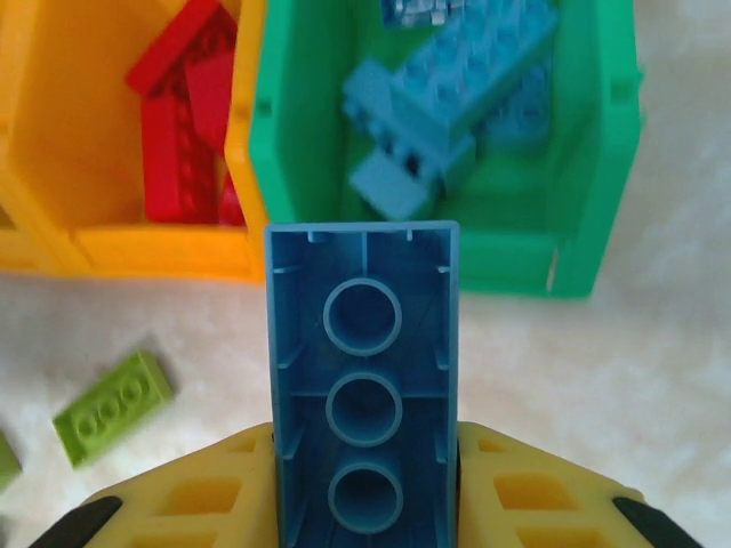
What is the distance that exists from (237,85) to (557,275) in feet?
0.445

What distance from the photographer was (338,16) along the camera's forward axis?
21.3 centimetres

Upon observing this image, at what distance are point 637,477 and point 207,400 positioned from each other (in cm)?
19.9

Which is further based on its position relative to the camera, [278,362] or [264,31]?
[264,31]

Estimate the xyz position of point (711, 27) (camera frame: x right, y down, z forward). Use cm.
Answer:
(15.4, -11.2, 19.9)

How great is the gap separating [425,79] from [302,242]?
0.114 metres

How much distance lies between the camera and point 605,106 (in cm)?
13.1

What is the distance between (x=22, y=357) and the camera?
26.7 cm

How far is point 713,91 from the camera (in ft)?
0.637

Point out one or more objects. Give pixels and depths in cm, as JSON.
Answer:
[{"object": "green bin", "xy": [611, 148], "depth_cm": 12.8}, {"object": "blue brick", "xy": [363, 308], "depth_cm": 8.8}]

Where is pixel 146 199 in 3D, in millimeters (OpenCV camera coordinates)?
(-107, -39, 219)

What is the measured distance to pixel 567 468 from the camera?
71 millimetres

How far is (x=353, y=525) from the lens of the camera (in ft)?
0.264

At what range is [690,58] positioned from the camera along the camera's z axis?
19.9 cm

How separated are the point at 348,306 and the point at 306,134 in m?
0.111

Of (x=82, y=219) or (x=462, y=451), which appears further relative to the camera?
(x=82, y=219)

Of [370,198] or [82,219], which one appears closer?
[370,198]

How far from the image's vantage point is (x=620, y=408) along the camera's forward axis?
184mm
